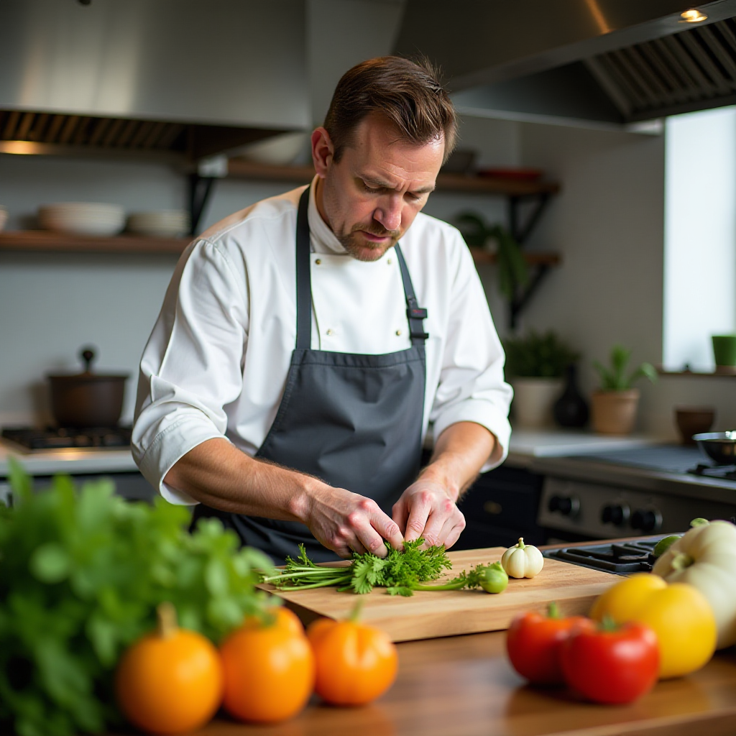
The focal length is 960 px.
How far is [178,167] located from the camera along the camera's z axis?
3598mm

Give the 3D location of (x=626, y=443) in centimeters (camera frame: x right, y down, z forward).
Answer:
(87, 25, 322)

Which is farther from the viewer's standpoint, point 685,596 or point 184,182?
point 184,182

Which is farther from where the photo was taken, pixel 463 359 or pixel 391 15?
pixel 391 15

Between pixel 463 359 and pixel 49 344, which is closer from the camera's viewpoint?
pixel 463 359

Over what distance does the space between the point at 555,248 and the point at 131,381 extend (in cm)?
181

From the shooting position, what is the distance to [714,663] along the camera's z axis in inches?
45.4

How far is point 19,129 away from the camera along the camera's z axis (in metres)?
3.18

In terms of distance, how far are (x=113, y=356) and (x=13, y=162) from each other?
2.53 ft

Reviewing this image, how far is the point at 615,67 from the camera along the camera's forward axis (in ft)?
9.15

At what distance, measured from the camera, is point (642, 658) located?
36.9 inches

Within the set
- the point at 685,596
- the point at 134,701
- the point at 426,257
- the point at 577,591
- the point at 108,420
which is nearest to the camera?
the point at 134,701

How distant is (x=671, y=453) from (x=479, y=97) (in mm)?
1281

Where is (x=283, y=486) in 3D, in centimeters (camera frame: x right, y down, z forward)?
(-14, 20, 162)

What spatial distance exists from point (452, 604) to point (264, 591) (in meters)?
0.29

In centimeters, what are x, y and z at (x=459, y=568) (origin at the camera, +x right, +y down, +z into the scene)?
(15, 32, 153)

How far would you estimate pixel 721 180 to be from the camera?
347 cm

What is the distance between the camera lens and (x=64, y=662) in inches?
32.7

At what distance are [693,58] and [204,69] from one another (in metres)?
1.39

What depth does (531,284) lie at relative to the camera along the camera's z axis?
4.12m

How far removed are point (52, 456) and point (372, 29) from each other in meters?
2.21

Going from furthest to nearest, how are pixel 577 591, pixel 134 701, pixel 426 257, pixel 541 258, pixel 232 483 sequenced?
pixel 541 258 > pixel 426 257 > pixel 232 483 > pixel 577 591 > pixel 134 701

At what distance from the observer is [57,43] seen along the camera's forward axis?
8.94 ft
